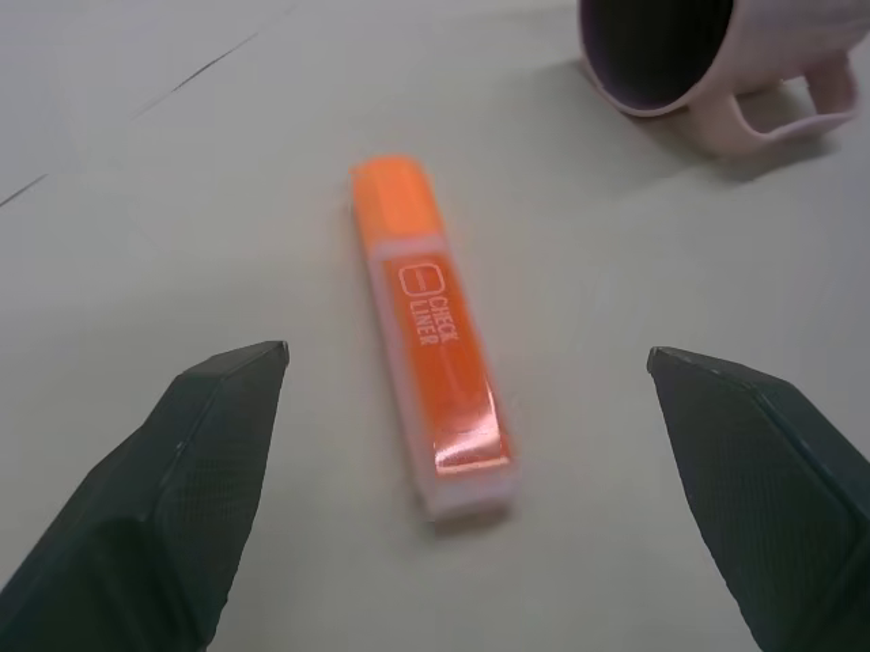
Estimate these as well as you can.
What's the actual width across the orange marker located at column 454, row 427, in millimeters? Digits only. 24
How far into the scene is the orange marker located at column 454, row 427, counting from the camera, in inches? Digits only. 5
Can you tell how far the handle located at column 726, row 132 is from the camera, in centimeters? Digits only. 21
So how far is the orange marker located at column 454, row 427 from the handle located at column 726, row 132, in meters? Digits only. 0.18
